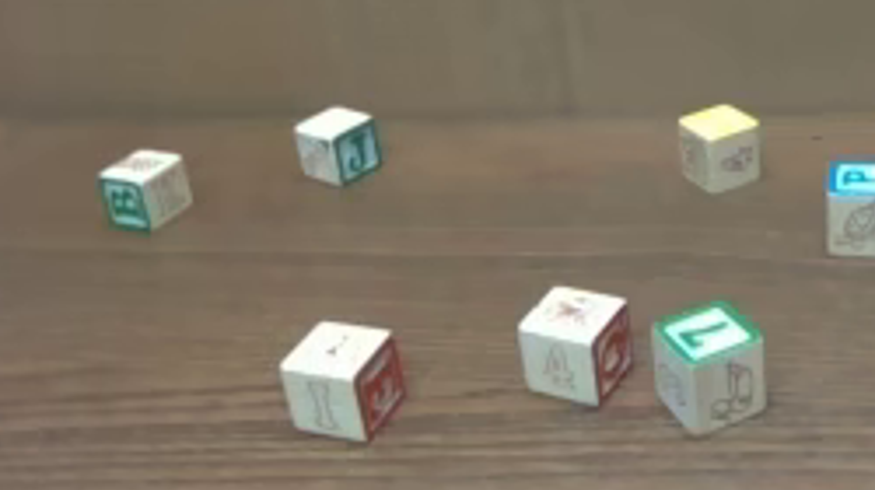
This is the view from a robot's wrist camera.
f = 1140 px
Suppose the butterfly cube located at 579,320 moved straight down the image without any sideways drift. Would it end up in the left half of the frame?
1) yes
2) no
2)
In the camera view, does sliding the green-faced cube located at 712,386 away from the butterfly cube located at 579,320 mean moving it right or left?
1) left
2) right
2)
